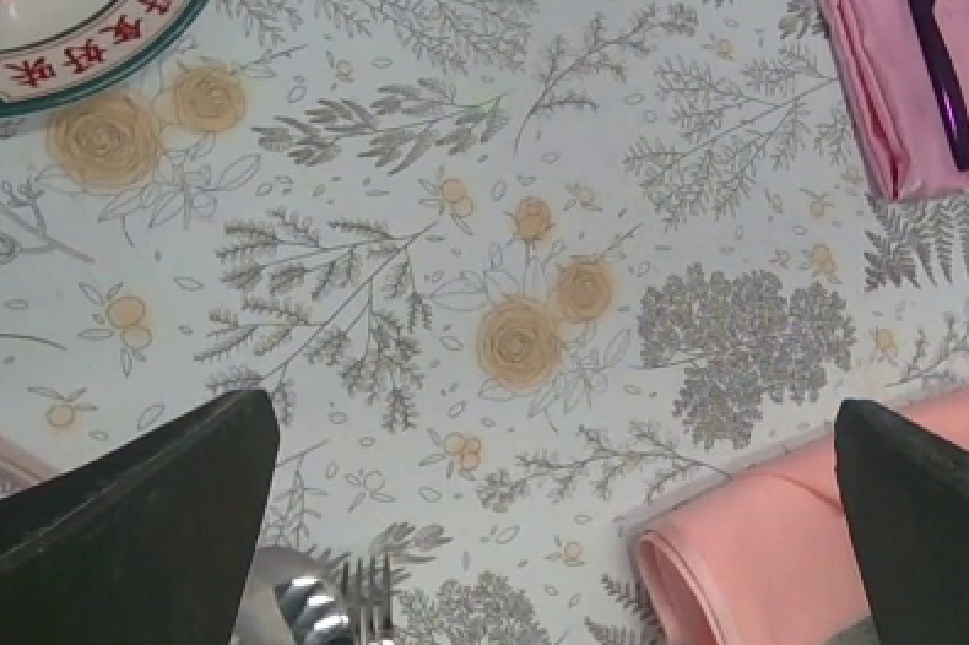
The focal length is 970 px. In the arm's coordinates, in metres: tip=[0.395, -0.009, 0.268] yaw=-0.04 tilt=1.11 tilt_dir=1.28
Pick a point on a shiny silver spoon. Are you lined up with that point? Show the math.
Shiny silver spoon: pixel (293, 619)
Spot straight below the gripper: (266, 447)
Error right in the image ≈ 0.014 m
Error up in the image ≈ -0.065 m
Image right, in the arm's axes = (cos(yaw), sin(yaw)) = (cos(-0.04), sin(-0.04)) = (0.999, -0.040)
Image up, in the arm's axes = (-sin(yaw), cos(yaw)) = (0.040, 0.999)
Move = error right · image right + error up · image up = 0.014 · (0.999, -0.040) + (-0.065) · (0.040, 0.999) = (0.011, -0.065) m
New position = tip + move = (0.395, -0.009) + (0.011, -0.065) = (0.406, -0.074) m
Length of the move = √(0.011² + (-0.065)²) = 0.066 m
Lined up (within 0.02 m)? 0.066 ≥ 0.02, so no
